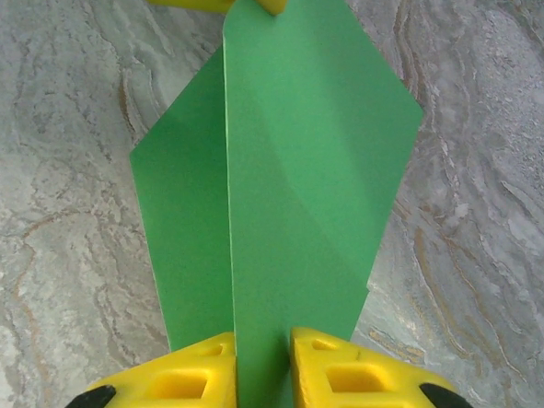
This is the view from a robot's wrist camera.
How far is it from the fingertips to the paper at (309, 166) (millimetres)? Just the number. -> 53
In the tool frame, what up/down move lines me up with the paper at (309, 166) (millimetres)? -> up 38
